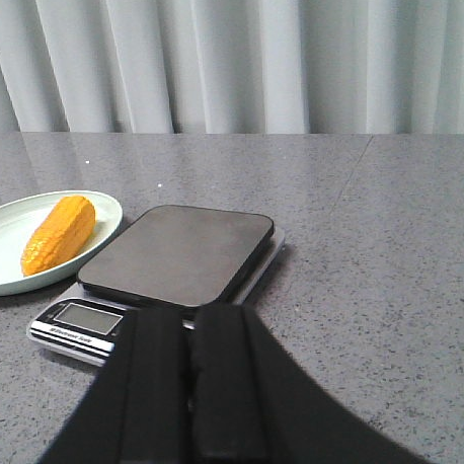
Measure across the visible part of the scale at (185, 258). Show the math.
Physical size ≈ 22.6 cm
Edge pixels: (30, 338), (271, 219)
Apparent size = sqrt((271 - 30)^2 + (338 - 219)^2) = 269 px
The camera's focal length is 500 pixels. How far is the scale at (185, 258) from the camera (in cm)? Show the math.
Depth = focal length * physical size / apparent size = 500 * 22.6 / 269 = 42.0 cm
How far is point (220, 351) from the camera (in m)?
0.088
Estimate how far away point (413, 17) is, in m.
0.659
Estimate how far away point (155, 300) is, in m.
0.375
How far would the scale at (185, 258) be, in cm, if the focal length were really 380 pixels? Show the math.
Depth = focal length * physical size / apparent size = 380 * 22.6 / 269 = 31.9 cm
